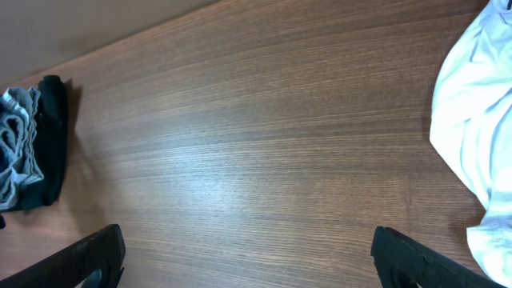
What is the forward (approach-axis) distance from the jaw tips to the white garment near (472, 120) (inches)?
6.2 in
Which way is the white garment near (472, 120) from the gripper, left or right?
right
